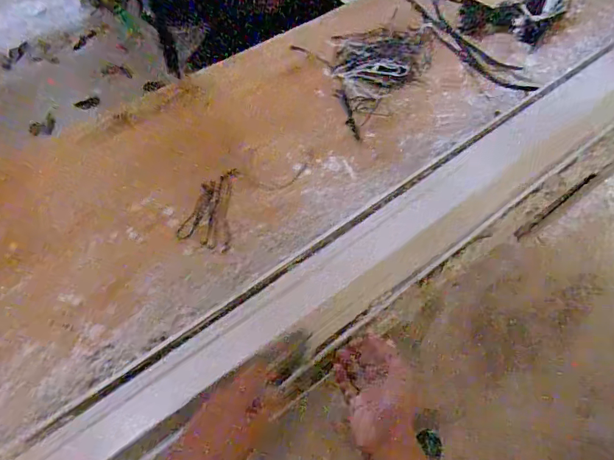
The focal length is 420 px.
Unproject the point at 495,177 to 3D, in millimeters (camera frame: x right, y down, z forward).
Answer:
(320, -88, 693)

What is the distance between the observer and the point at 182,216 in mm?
701

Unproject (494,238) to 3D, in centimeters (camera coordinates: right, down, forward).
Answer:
(31.3, 1.5, 68.0)

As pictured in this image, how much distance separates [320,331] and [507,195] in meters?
0.395

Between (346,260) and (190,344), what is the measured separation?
0.779ft

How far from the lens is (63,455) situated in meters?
0.493

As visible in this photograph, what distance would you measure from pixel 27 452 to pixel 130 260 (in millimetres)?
270

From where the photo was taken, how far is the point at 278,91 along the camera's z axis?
33.12 inches

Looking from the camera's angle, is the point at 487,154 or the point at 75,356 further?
the point at 487,154

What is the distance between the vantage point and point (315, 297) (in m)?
0.580

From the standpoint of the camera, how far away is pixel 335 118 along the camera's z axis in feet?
2.641

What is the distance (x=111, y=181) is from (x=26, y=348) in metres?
0.282

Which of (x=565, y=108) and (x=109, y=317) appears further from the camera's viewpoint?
(x=565, y=108)

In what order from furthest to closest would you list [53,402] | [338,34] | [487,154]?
[338,34] → [487,154] → [53,402]

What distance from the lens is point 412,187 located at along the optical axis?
0.666 metres

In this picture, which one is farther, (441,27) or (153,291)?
(441,27)

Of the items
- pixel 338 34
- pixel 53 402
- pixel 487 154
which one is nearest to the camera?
pixel 53 402

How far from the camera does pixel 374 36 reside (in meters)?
0.876

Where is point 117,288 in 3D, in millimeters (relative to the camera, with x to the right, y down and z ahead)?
(-280, 87, 649)

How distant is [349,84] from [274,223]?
33.9cm

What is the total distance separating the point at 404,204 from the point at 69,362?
1.733ft

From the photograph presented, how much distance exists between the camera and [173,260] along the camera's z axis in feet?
2.191

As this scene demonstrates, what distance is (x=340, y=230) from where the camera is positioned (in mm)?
635
